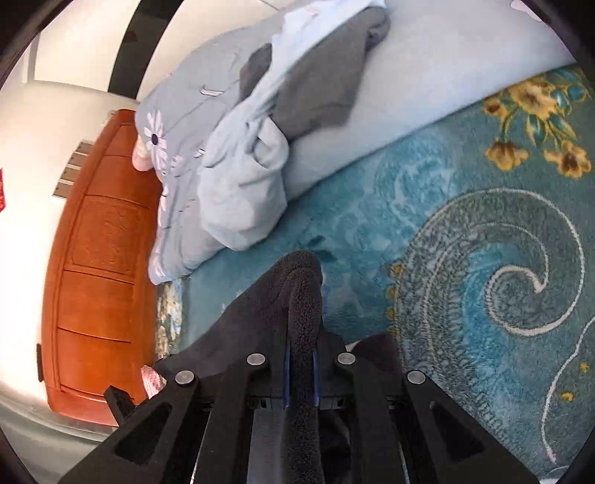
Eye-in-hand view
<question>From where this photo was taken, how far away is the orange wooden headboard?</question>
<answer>28.6 in</answer>
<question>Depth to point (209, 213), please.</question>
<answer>10.9 in</answer>
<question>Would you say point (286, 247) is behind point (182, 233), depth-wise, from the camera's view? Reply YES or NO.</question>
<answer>NO</answer>
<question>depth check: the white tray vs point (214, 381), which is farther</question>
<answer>not in the image</answer>
